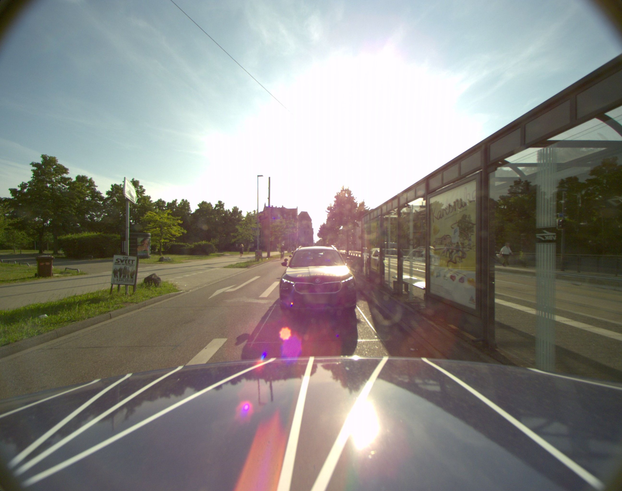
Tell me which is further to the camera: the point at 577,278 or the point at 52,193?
the point at 52,193

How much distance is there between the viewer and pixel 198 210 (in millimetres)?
50646

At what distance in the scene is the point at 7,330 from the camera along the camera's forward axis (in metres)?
4.22

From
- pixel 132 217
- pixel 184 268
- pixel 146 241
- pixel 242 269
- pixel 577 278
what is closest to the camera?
pixel 577 278

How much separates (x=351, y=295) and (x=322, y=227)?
3029 centimetres

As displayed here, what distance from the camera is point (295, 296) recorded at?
4.40 m

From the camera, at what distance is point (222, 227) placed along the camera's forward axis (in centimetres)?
5468

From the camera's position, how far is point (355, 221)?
17.0 meters

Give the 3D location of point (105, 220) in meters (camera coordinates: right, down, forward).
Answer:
(-34.69, -4.64, 36.66)

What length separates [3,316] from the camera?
16.2ft

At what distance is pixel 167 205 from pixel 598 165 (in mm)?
54457

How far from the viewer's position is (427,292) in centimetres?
391

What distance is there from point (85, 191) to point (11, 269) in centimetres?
2725

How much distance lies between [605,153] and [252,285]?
9.76 m

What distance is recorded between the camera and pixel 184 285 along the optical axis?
9361mm

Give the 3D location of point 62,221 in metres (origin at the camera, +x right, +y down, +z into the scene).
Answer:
(-33.69, -3.57, 29.43)

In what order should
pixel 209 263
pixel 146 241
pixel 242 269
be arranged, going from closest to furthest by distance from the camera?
pixel 242 269 < pixel 209 263 < pixel 146 241

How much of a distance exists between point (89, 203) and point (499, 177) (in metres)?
53.3

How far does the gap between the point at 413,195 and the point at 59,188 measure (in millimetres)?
49677

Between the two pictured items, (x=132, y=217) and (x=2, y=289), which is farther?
(x=132, y=217)

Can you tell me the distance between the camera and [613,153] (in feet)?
8.40

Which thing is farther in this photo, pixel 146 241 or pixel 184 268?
pixel 146 241

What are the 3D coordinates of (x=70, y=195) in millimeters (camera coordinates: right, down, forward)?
(-34379, -7417, 31121)
